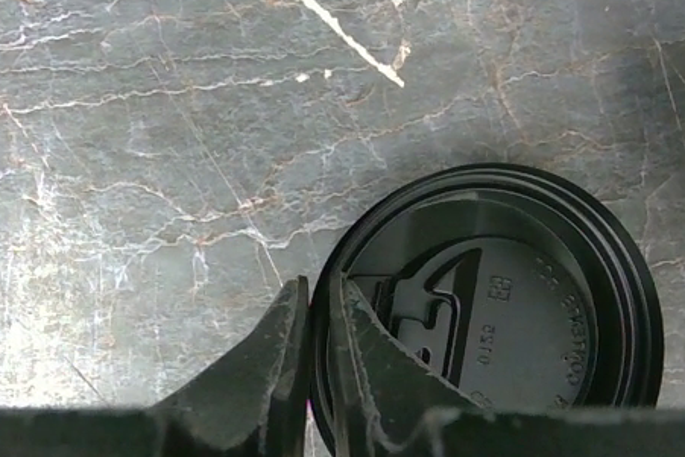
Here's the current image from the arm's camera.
**What forward advance puts the fingertips level with the black lid?**
18 mm

**Does the end effector need a leftward or rightward shift to align with the black lid?**
Right

